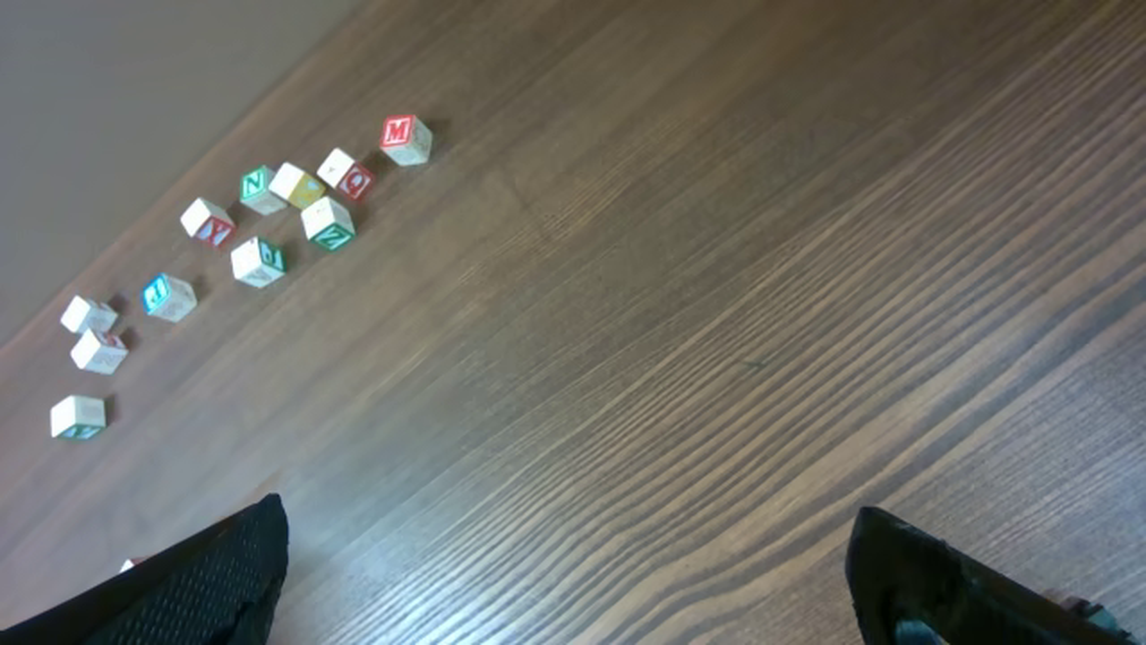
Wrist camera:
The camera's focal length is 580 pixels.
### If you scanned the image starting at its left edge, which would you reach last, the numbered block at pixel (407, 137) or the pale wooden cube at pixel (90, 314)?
the numbered block

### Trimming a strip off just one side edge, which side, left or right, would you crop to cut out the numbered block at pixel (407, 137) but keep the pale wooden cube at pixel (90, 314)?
right

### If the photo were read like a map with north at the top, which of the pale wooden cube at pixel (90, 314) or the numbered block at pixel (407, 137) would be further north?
the numbered block

